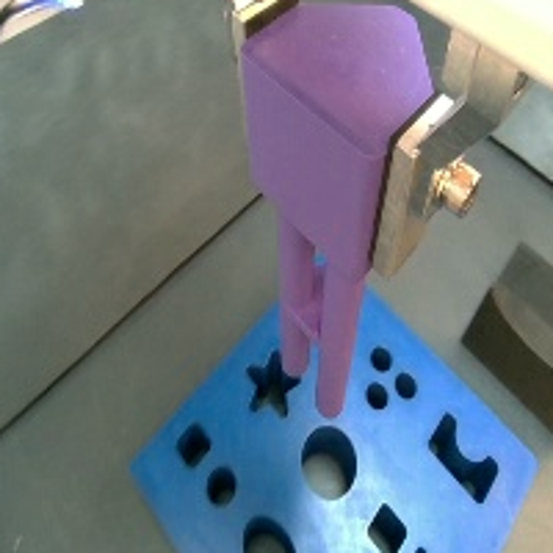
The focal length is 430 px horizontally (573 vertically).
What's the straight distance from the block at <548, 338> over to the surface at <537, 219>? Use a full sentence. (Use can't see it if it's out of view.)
distance from the block at <548, 338> to the surface at <537, 219> is roughly 0.129 m
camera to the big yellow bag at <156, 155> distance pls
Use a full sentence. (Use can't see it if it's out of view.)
can't see it
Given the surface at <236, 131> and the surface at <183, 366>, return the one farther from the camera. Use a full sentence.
Looking at the surface at <236, 131> and the surface at <183, 366>, the one further back is the surface at <236, 131>.
